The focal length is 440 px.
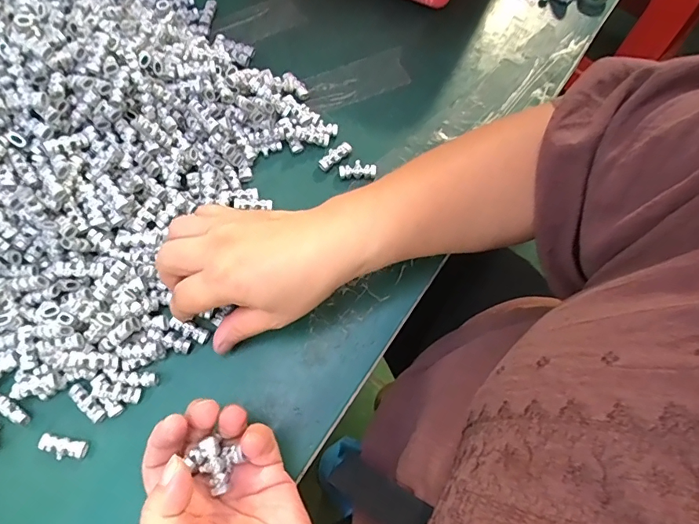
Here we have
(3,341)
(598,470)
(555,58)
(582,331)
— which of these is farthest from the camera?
(555,58)

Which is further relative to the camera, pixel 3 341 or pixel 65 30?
pixel 65 30

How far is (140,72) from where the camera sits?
0.32 meters

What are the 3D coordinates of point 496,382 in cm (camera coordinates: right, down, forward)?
(8.4, 7.0, 26.3)

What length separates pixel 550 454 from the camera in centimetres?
20.4

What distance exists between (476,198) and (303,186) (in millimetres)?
142

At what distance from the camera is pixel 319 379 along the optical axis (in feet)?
1.00

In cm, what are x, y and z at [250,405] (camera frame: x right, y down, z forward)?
(-6.8, 9.8, 29.7)

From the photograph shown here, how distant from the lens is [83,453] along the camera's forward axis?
276mm

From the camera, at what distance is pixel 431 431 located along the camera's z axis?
325mm

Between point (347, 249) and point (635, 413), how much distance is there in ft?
0.52

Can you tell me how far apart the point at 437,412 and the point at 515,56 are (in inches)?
12.90

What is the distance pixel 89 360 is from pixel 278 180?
0.634 ft

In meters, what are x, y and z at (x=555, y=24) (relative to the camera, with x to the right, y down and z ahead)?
(0.194, -0.226, 0.437)

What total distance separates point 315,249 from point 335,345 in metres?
0.09

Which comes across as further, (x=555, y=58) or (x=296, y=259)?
(x=555, y=58)

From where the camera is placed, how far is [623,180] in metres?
0.27

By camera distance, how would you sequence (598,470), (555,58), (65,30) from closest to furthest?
(598,470)
(65,30)
(555,58)

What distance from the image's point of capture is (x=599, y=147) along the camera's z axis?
10.98 inches

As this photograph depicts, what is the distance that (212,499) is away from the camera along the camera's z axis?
0.790ft

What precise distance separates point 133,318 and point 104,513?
12.2cm

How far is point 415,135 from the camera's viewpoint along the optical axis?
387mm
